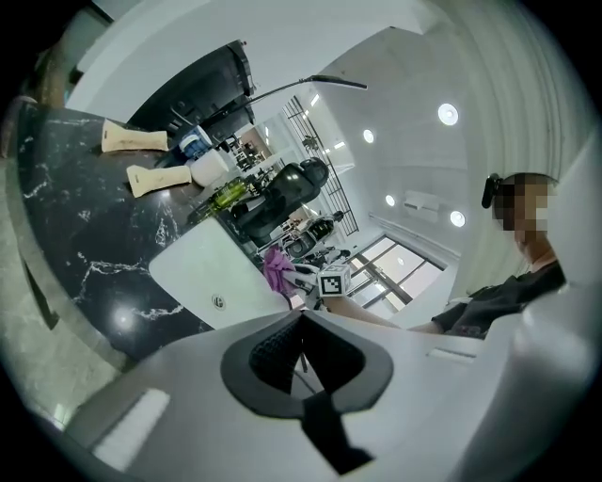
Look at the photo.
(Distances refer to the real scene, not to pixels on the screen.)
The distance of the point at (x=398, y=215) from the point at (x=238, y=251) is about 22.8 feet.
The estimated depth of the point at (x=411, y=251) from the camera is 16.1 feet.
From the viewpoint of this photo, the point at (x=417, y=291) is 12.3 feet away.
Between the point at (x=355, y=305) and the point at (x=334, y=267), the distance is 0.4 feet.
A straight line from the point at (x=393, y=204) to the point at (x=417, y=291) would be 12.0 feet long.
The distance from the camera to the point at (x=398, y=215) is 18.1 feet.
